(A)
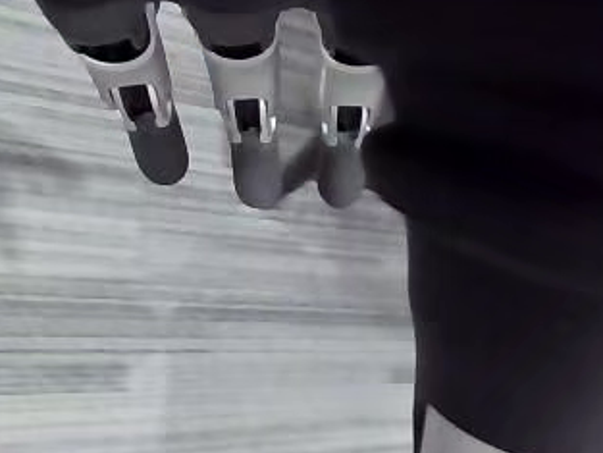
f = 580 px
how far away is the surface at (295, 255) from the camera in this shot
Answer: 27.7 inches.
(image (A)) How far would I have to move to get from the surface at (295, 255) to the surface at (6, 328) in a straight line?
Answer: 12.0 inches.
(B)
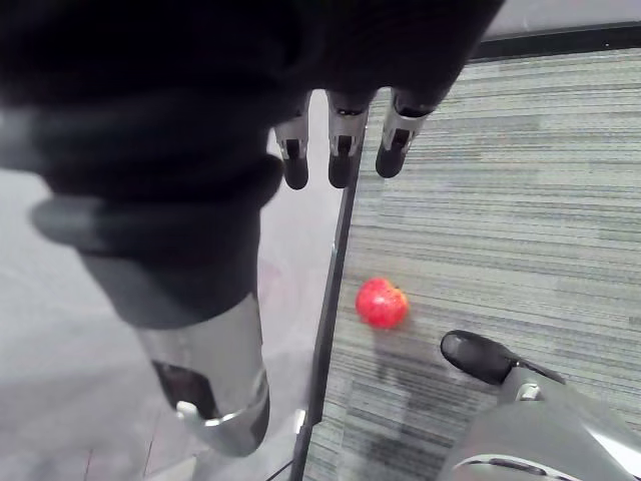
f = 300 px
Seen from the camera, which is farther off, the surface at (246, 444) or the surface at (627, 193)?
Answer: The surface at (627, 193).
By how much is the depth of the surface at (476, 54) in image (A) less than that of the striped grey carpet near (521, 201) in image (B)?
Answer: 21.2 inches.
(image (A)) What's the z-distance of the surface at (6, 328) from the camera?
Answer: 22.1 inches.
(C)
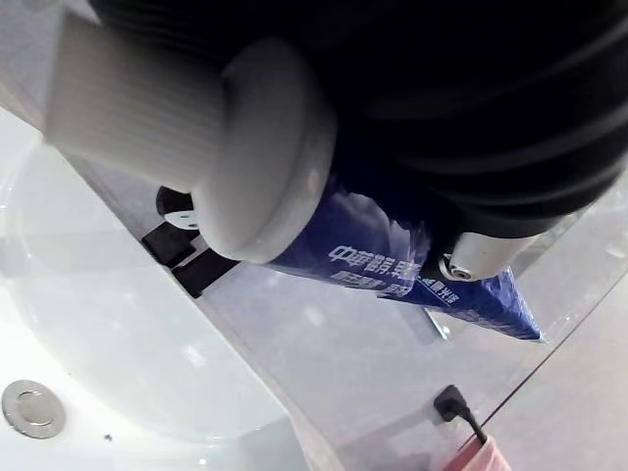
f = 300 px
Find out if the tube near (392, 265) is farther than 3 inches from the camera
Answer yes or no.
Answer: Yes.
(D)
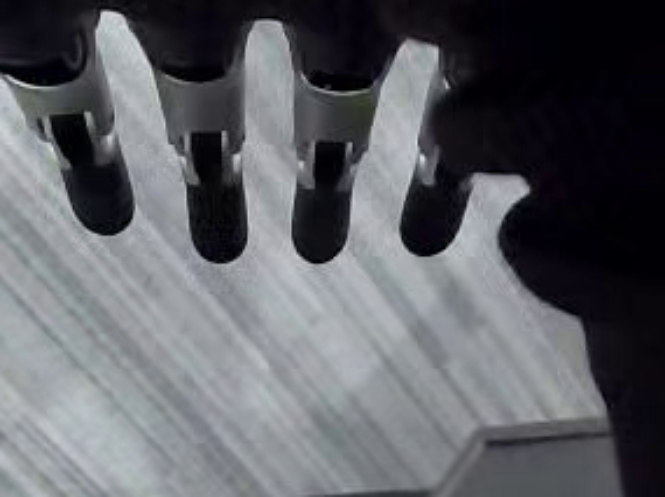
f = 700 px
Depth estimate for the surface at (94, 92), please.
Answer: 5.6 inches.
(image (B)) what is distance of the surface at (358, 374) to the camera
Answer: 25.0 inches.
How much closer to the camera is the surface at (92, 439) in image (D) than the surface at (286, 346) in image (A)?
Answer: 3.6 inches.
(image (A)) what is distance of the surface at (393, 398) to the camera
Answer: 28.6 inches.
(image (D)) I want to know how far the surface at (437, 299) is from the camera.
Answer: 31.1 inches.
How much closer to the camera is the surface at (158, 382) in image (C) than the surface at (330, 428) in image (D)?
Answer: 16.0 inches.
